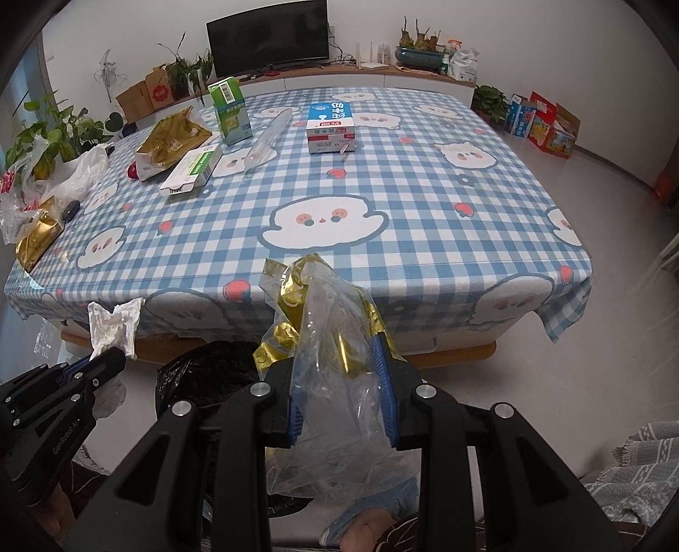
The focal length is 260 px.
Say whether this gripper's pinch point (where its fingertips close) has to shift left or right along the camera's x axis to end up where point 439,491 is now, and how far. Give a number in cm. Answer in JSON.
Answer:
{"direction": "right", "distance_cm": 1.8}

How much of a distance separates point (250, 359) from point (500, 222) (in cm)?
41.4

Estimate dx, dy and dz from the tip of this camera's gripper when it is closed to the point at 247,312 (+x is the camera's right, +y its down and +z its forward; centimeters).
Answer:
(-9.3, -0.3, 10.0)

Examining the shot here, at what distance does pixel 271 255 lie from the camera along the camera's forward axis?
9.26 inches

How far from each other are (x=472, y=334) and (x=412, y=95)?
0.562 meters

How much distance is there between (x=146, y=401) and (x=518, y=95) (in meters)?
2.733

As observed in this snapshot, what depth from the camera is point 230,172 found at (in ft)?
1.055

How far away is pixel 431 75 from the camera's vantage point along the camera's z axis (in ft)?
3.753

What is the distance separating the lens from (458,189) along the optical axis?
0.955 feet

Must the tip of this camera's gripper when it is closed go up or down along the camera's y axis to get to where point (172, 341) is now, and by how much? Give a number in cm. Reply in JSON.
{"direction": "down", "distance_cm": 10.9}

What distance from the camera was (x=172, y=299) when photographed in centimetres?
21.5

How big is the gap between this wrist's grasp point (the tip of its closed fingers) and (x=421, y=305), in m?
0.118

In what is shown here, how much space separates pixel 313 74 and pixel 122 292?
1485 mm

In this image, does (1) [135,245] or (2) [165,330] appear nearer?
(1) [135,245]

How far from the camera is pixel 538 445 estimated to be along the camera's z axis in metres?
0.044

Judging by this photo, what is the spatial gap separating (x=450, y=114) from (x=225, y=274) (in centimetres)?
53.9

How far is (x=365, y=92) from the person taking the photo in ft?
1.718

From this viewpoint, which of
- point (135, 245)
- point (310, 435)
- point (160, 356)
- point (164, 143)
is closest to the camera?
point (310, 435)

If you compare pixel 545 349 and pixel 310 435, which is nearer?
pixel 310 435

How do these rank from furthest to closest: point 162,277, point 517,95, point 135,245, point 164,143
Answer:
point 517,95 > point 164,143 > point 135,245 > point 162,277

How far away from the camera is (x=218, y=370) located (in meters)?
0.399

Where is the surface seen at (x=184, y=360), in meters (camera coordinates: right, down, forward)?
(-0.266, 0.138, 0.355)

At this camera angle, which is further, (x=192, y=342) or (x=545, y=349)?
(x=545, y=349)

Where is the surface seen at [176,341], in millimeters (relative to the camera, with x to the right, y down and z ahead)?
(-381, 145, 484)

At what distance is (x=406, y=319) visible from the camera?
0.250 m

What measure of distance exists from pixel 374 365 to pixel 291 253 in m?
0.164

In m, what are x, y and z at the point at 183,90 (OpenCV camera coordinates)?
(-1.034, -1.180, 1.095)
